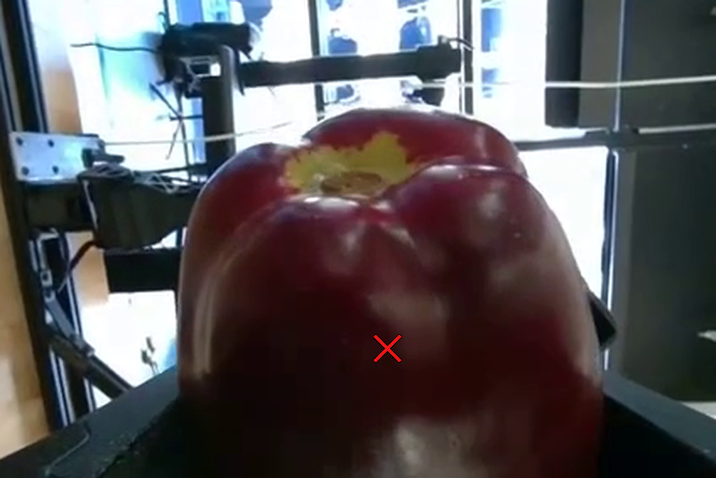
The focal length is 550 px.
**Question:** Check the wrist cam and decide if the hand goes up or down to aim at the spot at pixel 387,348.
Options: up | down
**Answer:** up

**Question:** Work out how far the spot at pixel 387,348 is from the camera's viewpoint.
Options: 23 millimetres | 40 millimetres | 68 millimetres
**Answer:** 68 millimetres

